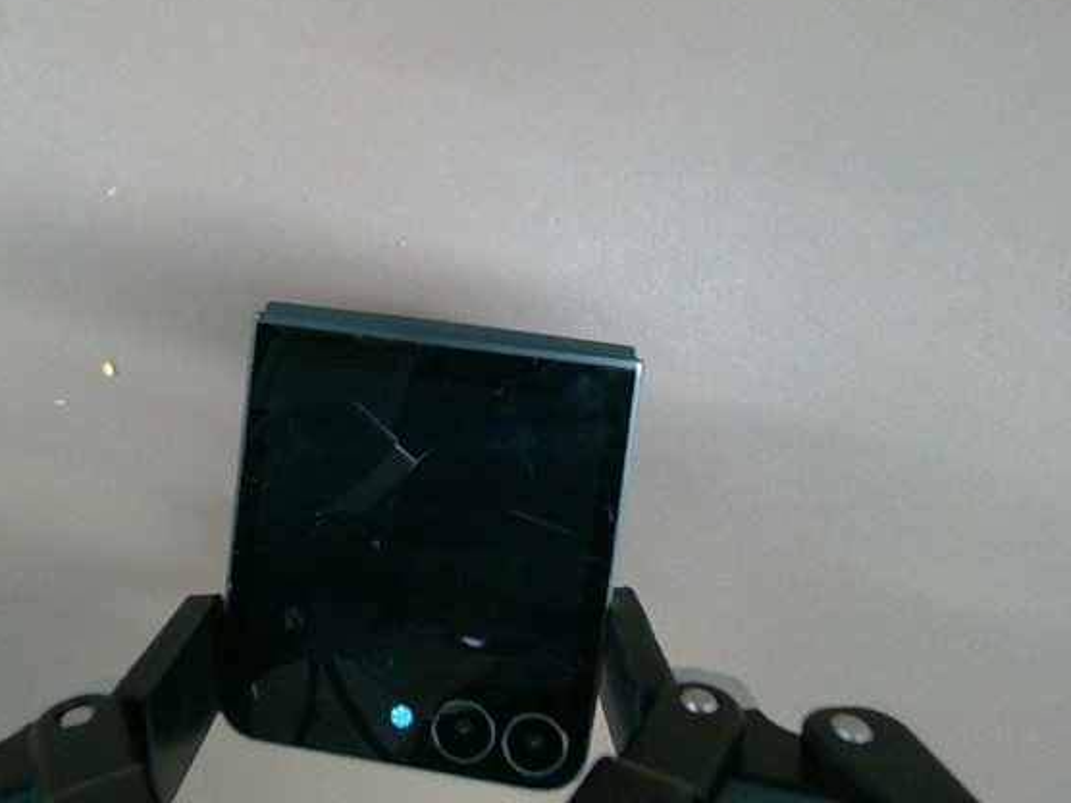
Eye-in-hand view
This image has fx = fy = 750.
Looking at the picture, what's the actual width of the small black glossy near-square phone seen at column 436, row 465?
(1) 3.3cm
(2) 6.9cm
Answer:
(2) 6.9cm
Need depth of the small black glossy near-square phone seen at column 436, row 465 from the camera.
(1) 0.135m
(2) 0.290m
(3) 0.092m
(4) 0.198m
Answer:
(1) 0.135m
